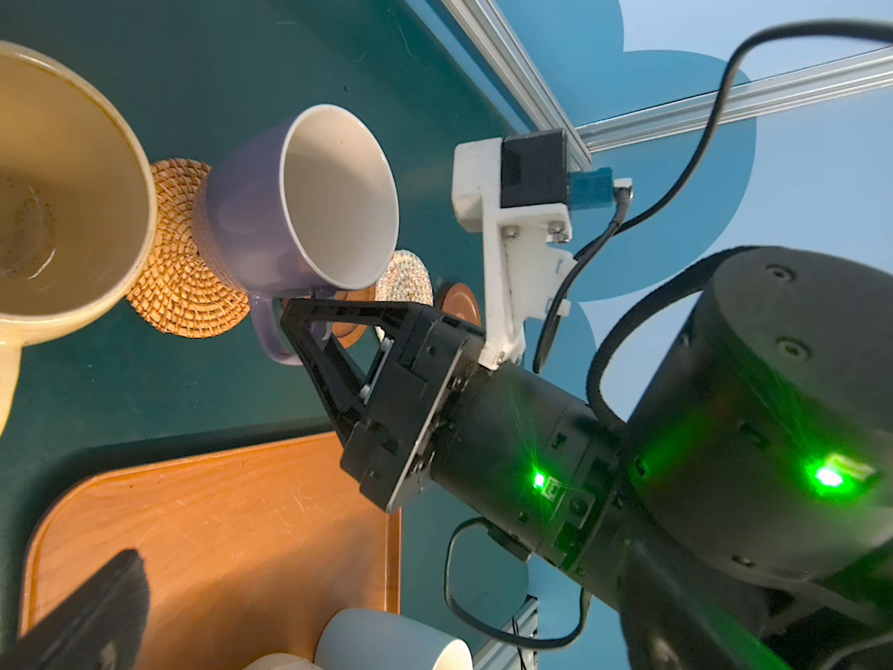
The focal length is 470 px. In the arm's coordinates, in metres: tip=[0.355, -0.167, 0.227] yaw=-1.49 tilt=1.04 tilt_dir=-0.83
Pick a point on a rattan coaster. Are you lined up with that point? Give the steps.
Rattan coaster: at (180, 295)
Going straight down, the gripper lands at: (12, 439)
Gap right in the image: about 0.079 m
Gap up in the image: about 0.068 m
Image right, in the arm's axes = (cos(yaw), sin(yaw)) = (cos(-1.49), sin(-1.49)) = (0.081, -0.997)
Image up, in the arm's axes = (-sin(yaw), cos(yaw)) = (0.997, 0.081)
Move = gap right * image right + gap up * image up = 0.079 * (0.081, -0.997) + 0.068 * (0.997, 0.081) = (0.074, -0.073) m
New position = tip + move = (0.355, -0.167) + (0.074, -0.073) = (0.429, -0.240) m
Distance to move = sqrt(0.074^2 + (-0.073)^2) = 0.104 m
Lined up (within 0.02 m)? 0.104 >= 0.02, so no
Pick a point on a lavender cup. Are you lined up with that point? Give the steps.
Lavender cup: at (263, 208)
Going straight down, the gripper lands at: (12, 439)
Gap right in the image: about 0.055 m
Gap up in the image: about 0.097 m
Image right, in the arm's axes = (cos(yaw), sin(yaw)) = (cos(-1.49), sin(-1.49)) = (0.081, -0.997)
Image up, in the arm's axes = (-sin(yaw), cos(yaw)) = (0.997, 0.081)
Move = gap right * image right + gap up * image up = 0.055 * (0.081, -0.997) + 0.097 * (0.997, 0.081) = (0.101, -0.047) m
New position = tip + move = (0.355, -0.167) + (0.101, -0.047) = (0.456, -0.214) m
Distance to move = sqrt(0.101^2 + (-0.047)^2) = 0.111 m
Lined up (within 0.02 m)? 0.111 >= 0.02, so no
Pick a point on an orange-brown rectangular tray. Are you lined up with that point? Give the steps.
Orange-brown rectangular tray: at (259, 535)
Going straight down, the gripper lands at: (12, 439)
Gap right in the image: about 0.147 m
Gap up in the image: about -0.085 m
Image right, in the arm's axes = (cos(yaw), sin(yaw)) = (cos(-1.49), sin(-1.49)) = (0.081, -0.997)
Image up, in the arm's axes = (-sin(yaw), cos(yaw)) = (0.997, 0.081)
Move = gap right * image right + gap up * image up = 0.147 * (0.081, -0.997) + (-0.085) * (0.997, 0.081) = (-0.073, -0.153) m
New position = tip + move = (0.355, -0.167) + (-0.073, -0.153) = (0.282, -0.320) m
Distance to move = sqrt((-0.073)^2 + (-0.153)^2) = 0.170 m
Lined up (within 0.02 m)? 0.170 >= 0.02, so no
